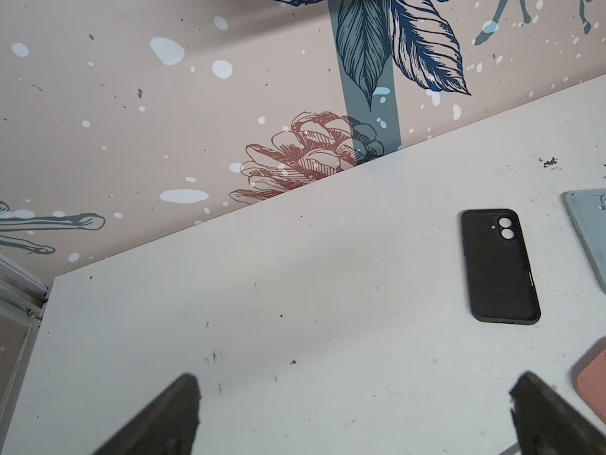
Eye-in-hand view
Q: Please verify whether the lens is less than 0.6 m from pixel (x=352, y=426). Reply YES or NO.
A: YES.
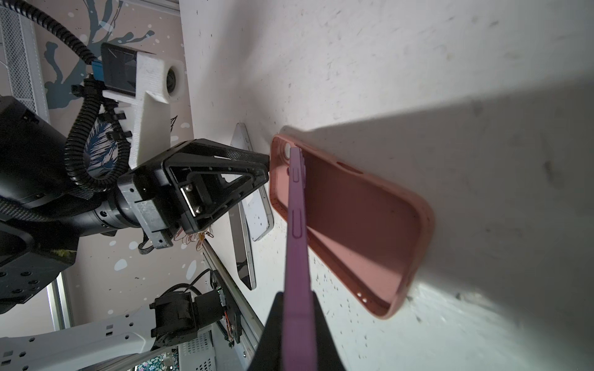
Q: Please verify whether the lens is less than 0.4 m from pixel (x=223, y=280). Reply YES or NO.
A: NO.
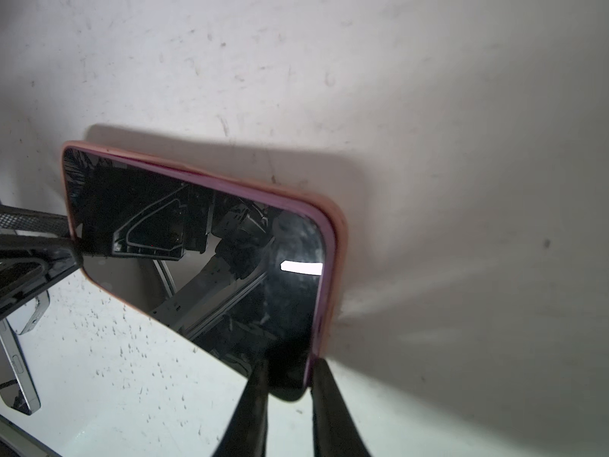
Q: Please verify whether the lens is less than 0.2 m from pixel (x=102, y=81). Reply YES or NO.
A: YES.
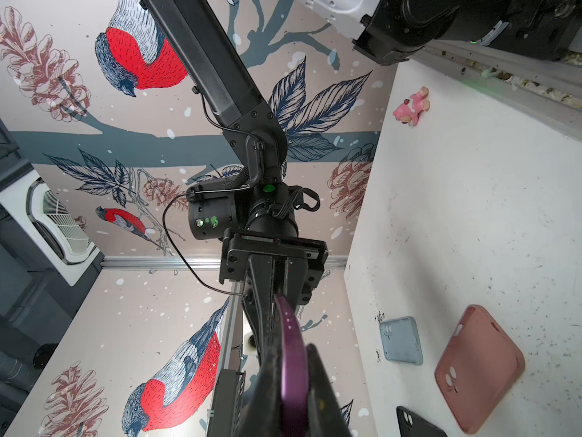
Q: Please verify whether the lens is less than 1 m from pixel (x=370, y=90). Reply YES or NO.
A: YES.
